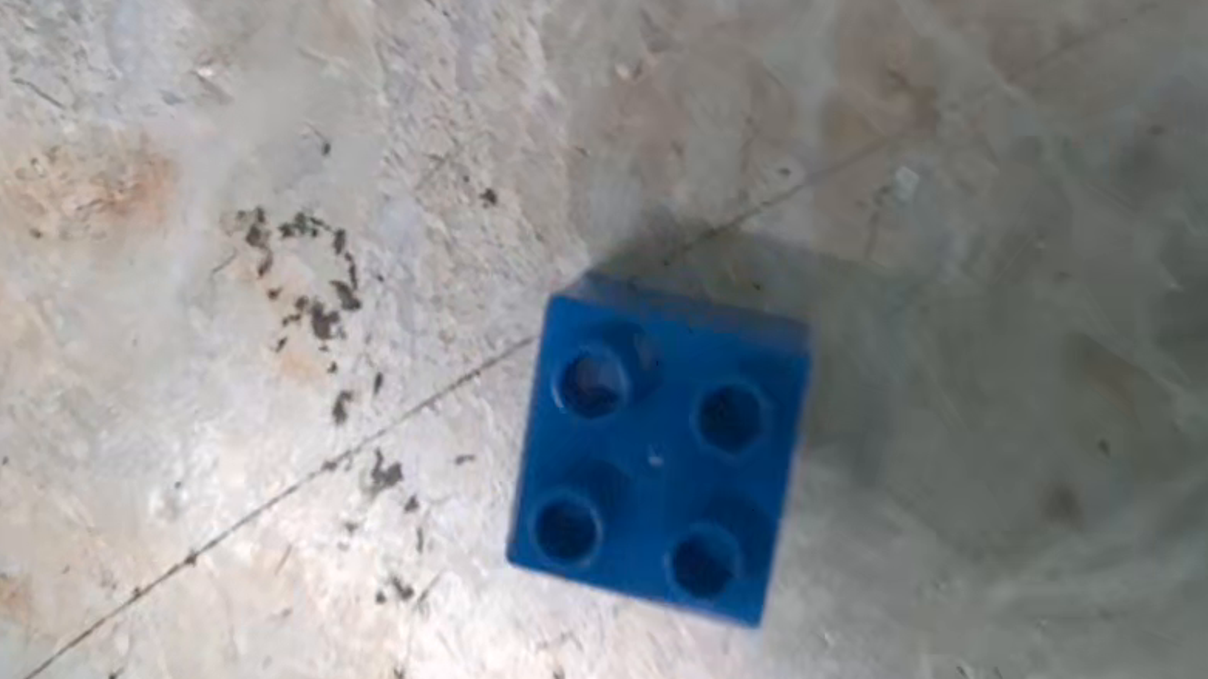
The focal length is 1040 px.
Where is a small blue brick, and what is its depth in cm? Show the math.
Pixel: (666, 398)
Edges: (528, 421), (790, 474)
Size in pixels = sqrt((790 - 528)**2 + (474 - 421)**2) = 267 px
Physical size ~ 3.1 cm
Depth = focal length * physical size / size in pixels = 1040 * 3.1 / 267 = 12.1 cm
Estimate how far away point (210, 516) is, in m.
0.152
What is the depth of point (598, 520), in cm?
12.0
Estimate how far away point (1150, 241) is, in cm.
13.2
